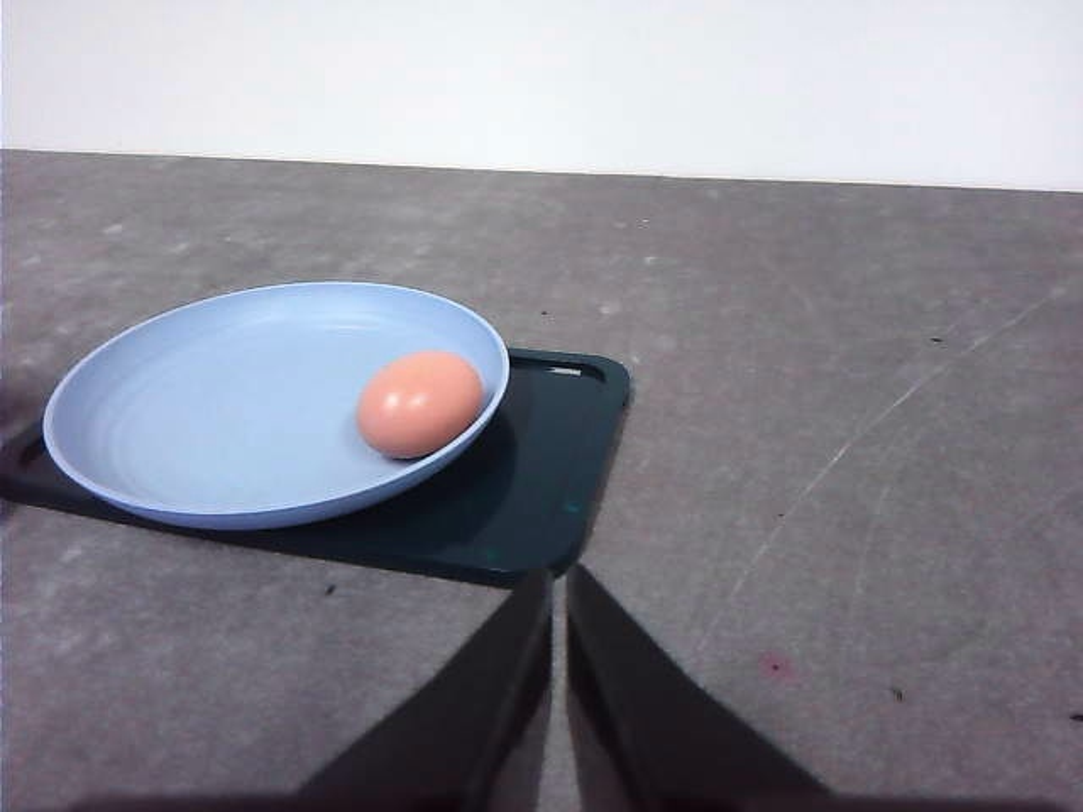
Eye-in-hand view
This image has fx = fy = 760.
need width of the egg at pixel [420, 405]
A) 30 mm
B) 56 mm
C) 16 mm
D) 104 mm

B

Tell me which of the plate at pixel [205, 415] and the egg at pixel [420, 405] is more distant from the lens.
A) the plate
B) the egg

A

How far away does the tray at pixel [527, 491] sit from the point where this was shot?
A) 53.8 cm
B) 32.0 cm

B

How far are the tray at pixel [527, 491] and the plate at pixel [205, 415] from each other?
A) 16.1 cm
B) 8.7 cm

A

